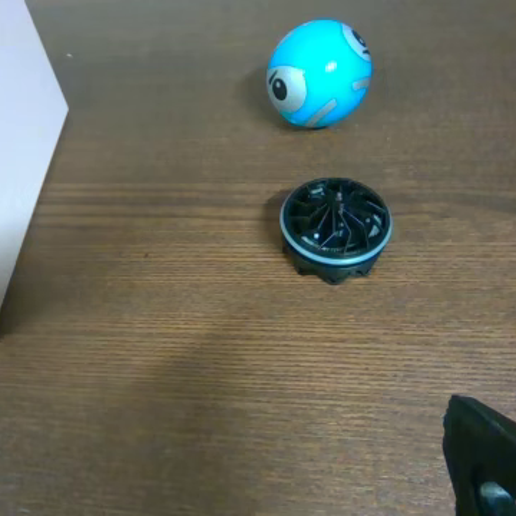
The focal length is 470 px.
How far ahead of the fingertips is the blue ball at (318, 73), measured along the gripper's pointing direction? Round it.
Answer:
20 cm.
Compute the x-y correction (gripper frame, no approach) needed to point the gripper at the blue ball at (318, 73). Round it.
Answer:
Right 7 cm and up 6 cm.
